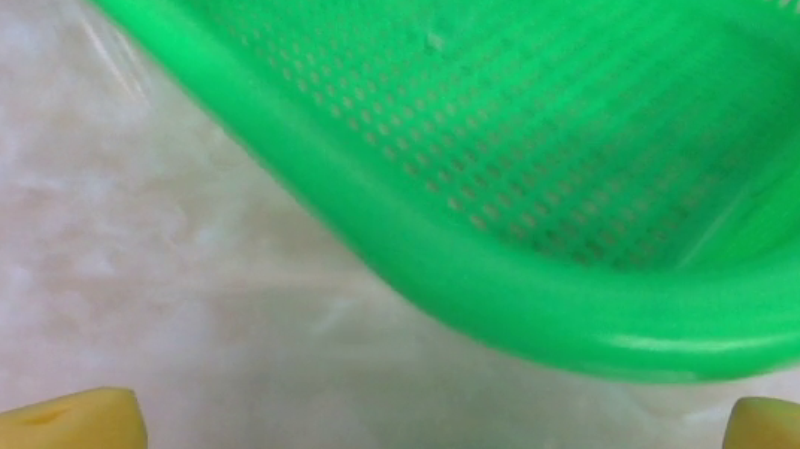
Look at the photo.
On the wrist cam picture, the green basket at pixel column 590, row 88 is away from where the fingers aim, vertically, by 1.0 centimetres up.
I need to move sideways to line up with the green basket, and the move is 6.5 centimetres right.
Projected onto the approach axis, the distance from the fingertips to the green basket comes to 17.3 centimetres.
